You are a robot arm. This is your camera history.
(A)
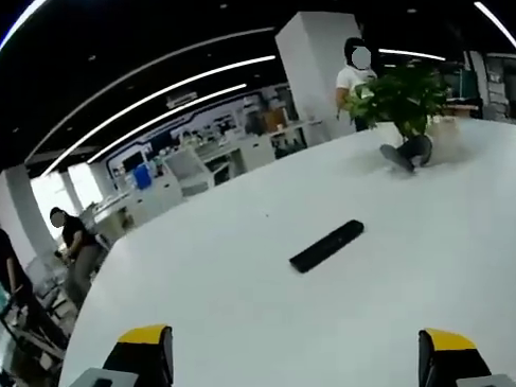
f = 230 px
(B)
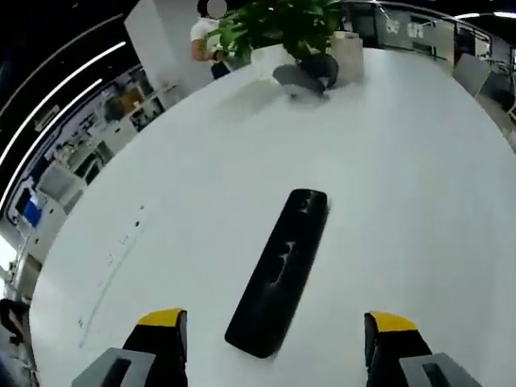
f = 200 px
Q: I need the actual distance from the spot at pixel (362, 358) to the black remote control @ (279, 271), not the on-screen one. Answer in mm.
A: 95 millimetres
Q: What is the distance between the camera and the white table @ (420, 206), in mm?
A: 150 millimetres
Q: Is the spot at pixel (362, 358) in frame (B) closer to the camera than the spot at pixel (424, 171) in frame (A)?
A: yes
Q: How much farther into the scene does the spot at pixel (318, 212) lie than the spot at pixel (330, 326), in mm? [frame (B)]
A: 63 millimetres
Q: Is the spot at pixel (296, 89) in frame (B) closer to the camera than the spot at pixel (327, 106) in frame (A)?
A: yes
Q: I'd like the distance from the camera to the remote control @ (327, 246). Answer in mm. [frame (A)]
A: 361 millimetres
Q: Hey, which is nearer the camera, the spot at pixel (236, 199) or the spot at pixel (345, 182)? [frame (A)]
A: the spot at pixel (345, 182)
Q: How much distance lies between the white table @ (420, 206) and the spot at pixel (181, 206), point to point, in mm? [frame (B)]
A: 285 millimetres
